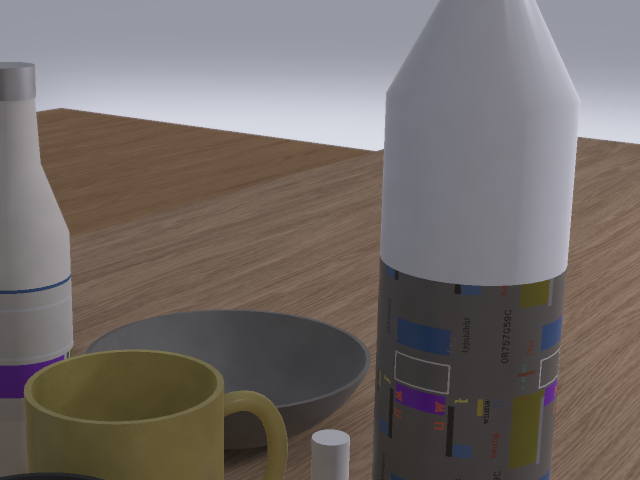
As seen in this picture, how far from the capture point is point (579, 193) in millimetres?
1421

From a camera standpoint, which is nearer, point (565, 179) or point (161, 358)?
point (565, 179)

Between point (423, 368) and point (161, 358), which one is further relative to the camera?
point (161, 358)

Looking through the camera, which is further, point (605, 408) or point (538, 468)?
point (605, 408)

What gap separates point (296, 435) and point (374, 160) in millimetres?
927

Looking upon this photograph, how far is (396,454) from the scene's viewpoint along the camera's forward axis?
551 mm

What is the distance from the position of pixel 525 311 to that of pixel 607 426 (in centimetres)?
26.3

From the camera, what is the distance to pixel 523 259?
0.512 metres

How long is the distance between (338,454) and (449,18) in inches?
9.66

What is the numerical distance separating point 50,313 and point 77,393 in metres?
0.082

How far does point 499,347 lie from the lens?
1.706ft

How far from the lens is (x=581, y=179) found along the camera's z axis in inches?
59.16

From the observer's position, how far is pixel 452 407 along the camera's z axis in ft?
1.733

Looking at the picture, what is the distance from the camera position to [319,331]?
0.793m

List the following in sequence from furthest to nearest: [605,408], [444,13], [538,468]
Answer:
[605,408] → [538,468] → [444,13]

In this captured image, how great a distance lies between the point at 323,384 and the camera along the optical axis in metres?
0.764

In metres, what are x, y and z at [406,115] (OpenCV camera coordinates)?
(0.038, -0.055, 0.512)

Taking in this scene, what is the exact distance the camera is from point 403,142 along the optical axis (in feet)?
1.693

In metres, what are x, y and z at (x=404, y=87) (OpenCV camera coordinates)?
(0.037, -0.067, 0.516)

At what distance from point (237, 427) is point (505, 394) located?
0.612 ft

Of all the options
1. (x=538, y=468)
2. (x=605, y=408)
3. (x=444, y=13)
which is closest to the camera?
(x=444, y=13)

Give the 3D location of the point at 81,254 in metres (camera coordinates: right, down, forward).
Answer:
(-0.227, 0.014, 1.111)

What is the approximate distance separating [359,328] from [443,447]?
39.0cm
